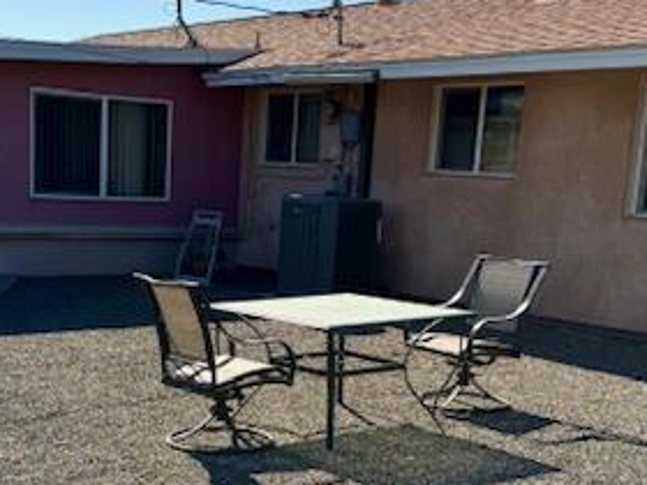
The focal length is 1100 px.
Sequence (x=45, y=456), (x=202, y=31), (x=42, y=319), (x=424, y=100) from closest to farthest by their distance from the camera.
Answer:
(x=45, y=456)
(x=42, y=319)
(x=424, y=100)
(x=202, y=31)

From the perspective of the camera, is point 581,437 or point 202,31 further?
point 202,31

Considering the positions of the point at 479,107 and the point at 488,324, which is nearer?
the point at 488,324

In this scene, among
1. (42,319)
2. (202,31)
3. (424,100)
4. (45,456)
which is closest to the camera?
(45,456)

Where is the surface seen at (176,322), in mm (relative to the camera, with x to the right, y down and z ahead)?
(-830, 449, 6168)

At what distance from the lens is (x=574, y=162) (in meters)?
11.1

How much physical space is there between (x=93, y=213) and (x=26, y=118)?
144 cm

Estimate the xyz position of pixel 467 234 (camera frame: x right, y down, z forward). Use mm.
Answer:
(1550, -74, 12102)

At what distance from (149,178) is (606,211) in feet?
20.3

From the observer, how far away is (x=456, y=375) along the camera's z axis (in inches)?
308

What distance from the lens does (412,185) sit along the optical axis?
1272cm

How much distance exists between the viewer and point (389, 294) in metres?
13.0

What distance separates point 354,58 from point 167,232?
136 inches

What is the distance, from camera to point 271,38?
16.3m

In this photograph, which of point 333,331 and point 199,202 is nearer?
point 333,331

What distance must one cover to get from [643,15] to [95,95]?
6460mm

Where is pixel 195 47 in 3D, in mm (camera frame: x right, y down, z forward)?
(-1771, -2657, 15367)

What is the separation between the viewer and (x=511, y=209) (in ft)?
38.3

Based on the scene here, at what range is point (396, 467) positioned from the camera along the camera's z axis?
5912 mm

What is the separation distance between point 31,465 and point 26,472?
127 millimetres

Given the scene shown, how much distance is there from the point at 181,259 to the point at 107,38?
8.64m

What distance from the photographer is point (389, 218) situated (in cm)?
1296

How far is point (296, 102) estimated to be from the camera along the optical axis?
1457 centimetres
